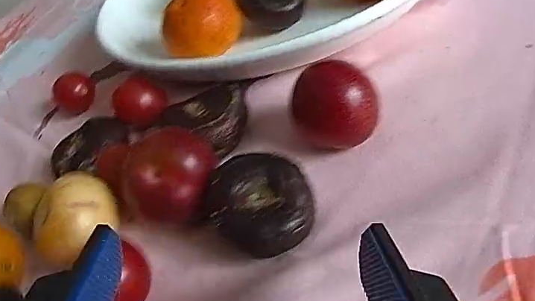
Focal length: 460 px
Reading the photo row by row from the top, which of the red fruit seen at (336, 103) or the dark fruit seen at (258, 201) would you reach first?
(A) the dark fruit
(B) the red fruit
(B) the red fruit
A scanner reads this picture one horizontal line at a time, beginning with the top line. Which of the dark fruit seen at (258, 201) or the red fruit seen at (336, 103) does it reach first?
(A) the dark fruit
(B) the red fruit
(B) the red fruit
